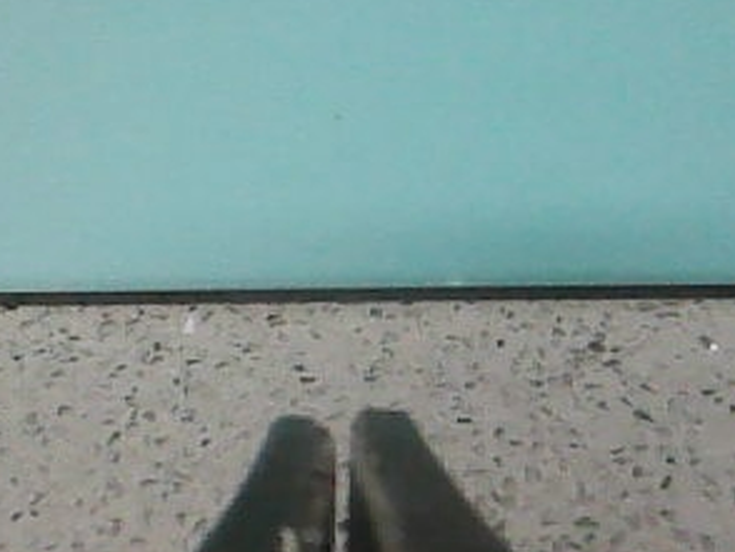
What's the range from the camera to the surface at 251,348?
A. 21 cm B. 39 cm
A.
the depth at the surface at 241,271?
A. 35 cm B. 22 cm
B.
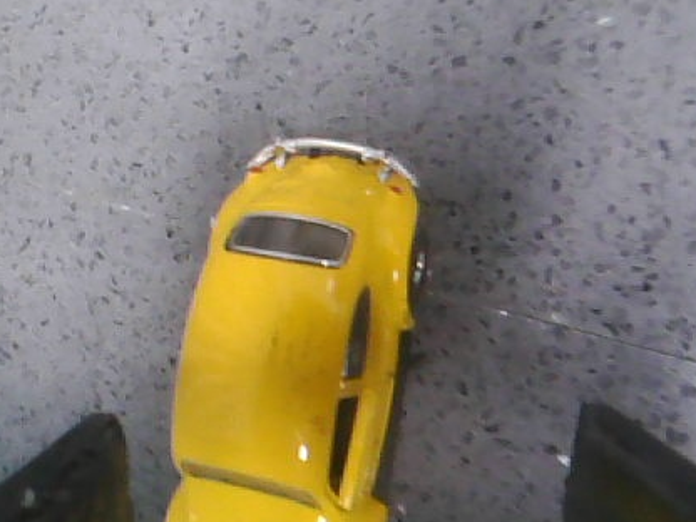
What's the range from the camera to the surface at 24,149?
A. 37 cm B. 59 cm C. 14 cm D. 23 cm
D.
the depth at the surface at 539,372?
A. 18 cm B. 11 cm
A.
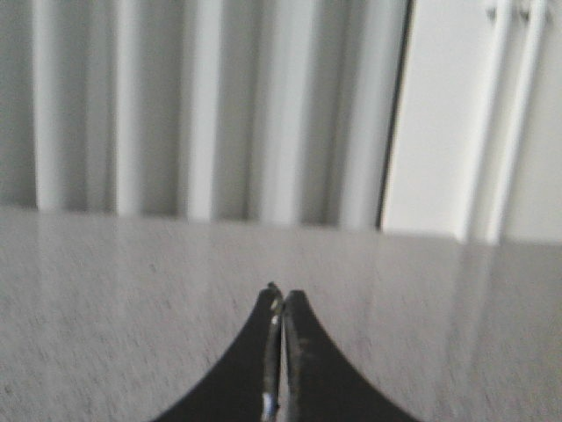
What's the range from the camera to the surface at 71,269?
A. 45 cm B. 65 cm
A.
the depth at the surface at 220,205?
A. 68 cm B. 32 cm C. 145 cm
A.
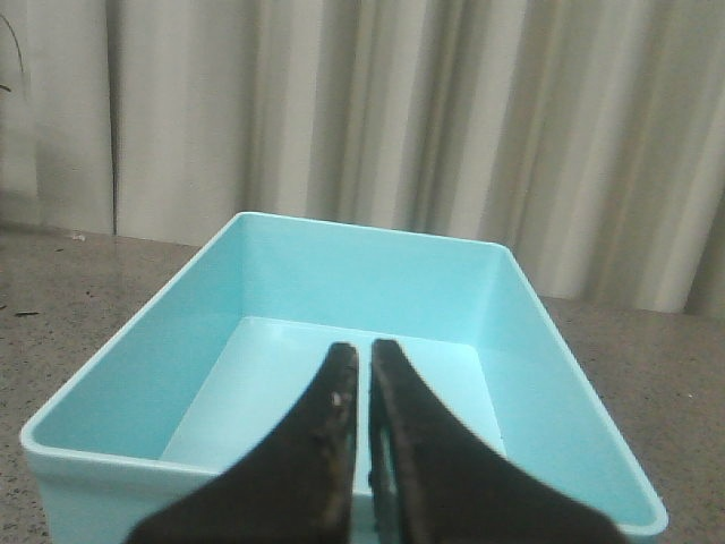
What's the range from the camera to the surface at 409,53?
A. 61 cm B. 216 cm C. 115 cm
A.
the depth at the surface at 79,496?
A. 10 cm B. 5 cm C. 21 cm D. 3 cm
C.
